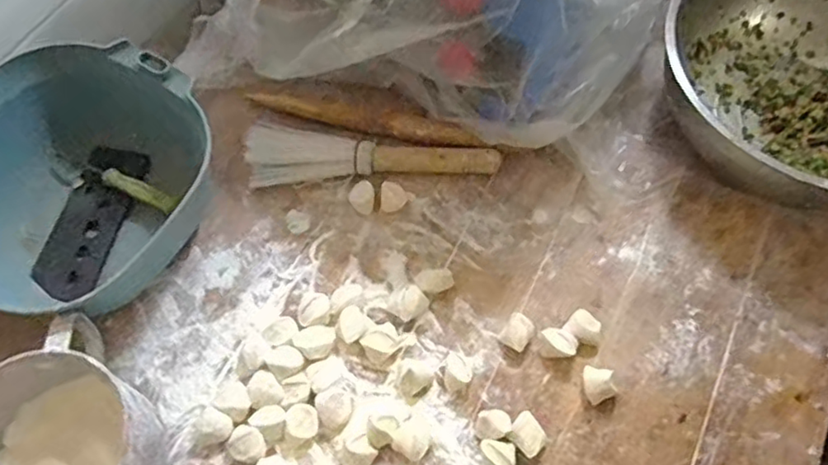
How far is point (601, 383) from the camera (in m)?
0.534
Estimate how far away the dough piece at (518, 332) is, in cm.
56.3
